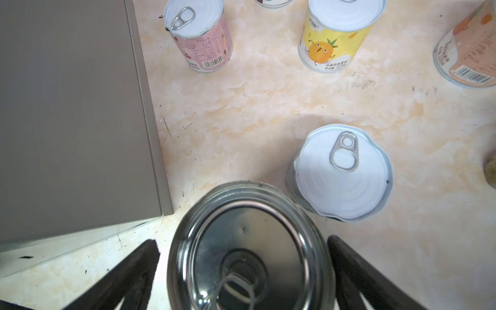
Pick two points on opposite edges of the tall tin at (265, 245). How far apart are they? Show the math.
Actual size ≈ 7.7 cm
Edges: (171, 245), (327, 245)
Apparent size = 327 - 171 = 156 px
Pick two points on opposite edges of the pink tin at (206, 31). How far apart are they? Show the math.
Actual size ≈ 6.8 cm
Edges: (173, 39), (227, 27)
Apparent size = √((227 - 173)² + (39 - 27)²) = 55 px
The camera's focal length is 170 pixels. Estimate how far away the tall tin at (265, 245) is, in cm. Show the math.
Depth = focal length · actual size / apparent size = 170 · 7.7 / 156 = 8.4 cm
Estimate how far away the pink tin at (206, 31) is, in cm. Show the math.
Depth = focal length · actual size / apparent size = 170 · 6.8 / 55 = 21.0 cm
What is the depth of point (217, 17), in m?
0.201
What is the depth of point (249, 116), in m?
0.229
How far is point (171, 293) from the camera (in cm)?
8.2
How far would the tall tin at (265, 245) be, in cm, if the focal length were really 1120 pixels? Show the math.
Depth = focal length · actual size / apparent size = 1120 · 7.7 / 156 = 55.3 cm
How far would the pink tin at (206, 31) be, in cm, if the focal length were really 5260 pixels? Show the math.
Depth = focal length · actual size / apparent size = 5260 · 6.8 / 55 = 650.3 cm
